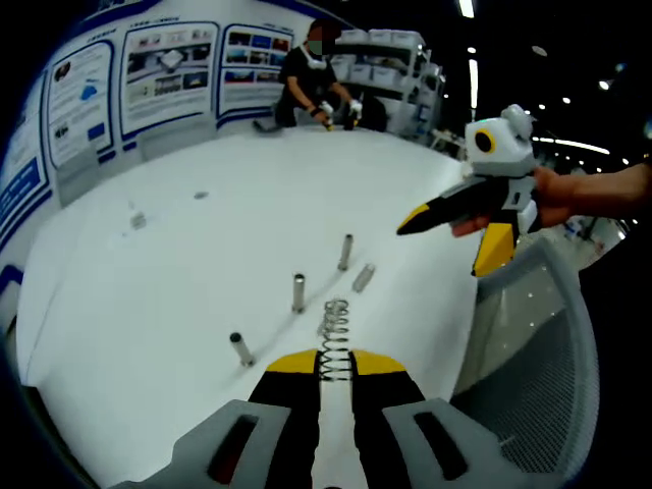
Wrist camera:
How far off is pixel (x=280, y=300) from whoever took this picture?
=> Somewhere near 26.5 centimeters.
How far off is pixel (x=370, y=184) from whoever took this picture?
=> Somewhere near 59.5 centimeters.
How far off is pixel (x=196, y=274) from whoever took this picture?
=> Somewhere near 27.0 centimeters.
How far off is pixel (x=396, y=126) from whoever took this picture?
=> Somewhere near 203.7 centimeters.
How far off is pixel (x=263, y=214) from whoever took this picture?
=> Somewhere near 40.5 centimeters.
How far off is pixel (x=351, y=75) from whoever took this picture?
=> Somewhere near 202.1 centimeters.
